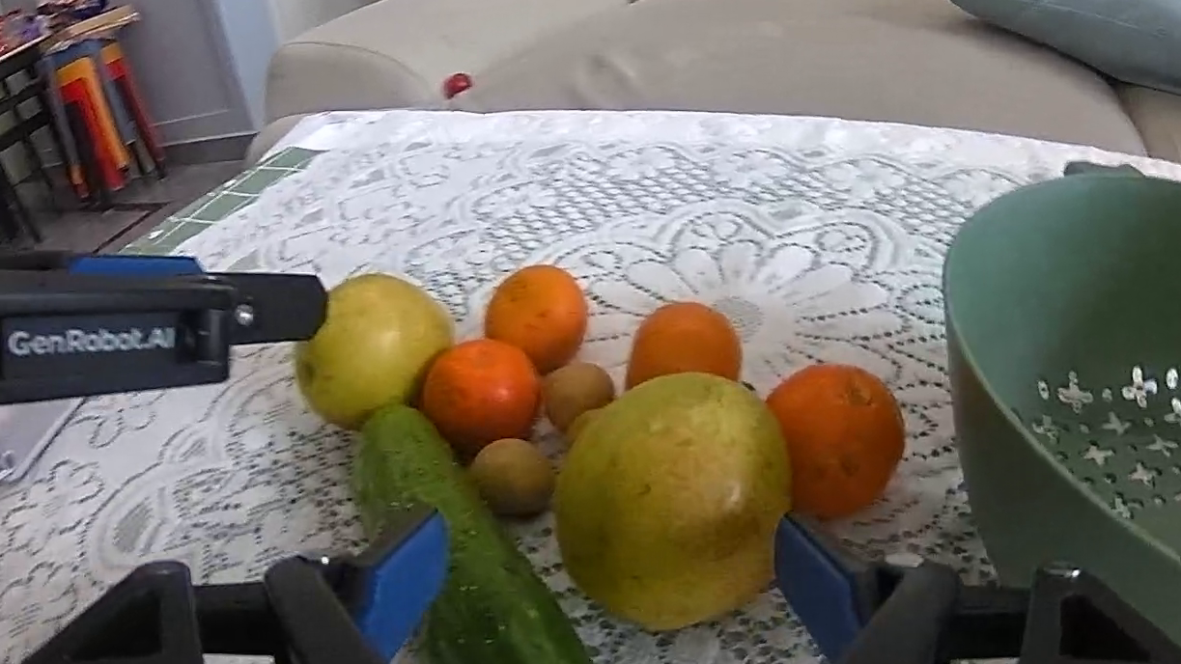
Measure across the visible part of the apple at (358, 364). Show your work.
Physical size ≈ 6.5 cm
Opposite edges: (321, 418), (416, 284)
Apparent size = √((416 - 321)² + (418 - 284)²) = 164 px
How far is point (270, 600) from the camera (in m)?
0.079
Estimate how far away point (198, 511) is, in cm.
26.6
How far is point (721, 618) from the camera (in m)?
0.201
